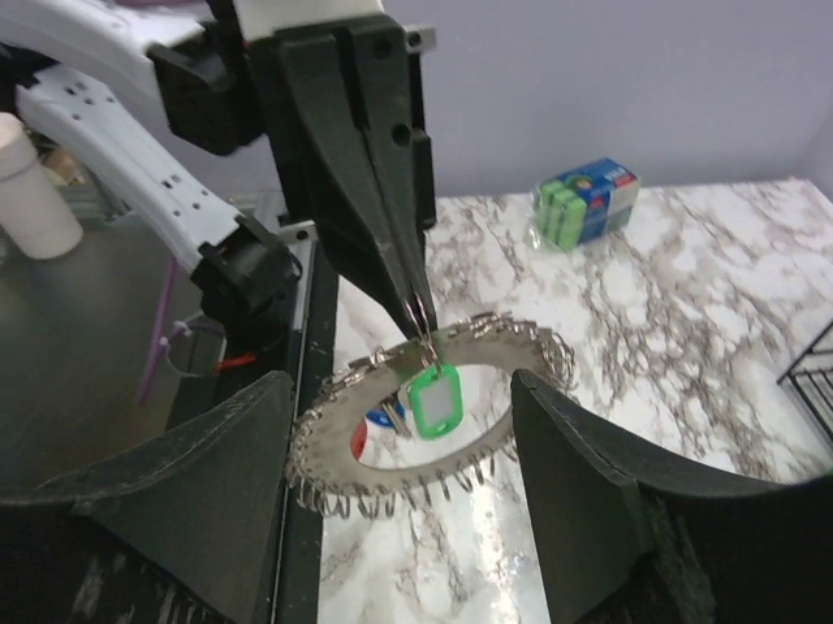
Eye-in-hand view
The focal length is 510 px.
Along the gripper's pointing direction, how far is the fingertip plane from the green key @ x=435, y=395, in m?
0.025
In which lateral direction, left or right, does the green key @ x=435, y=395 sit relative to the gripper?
right
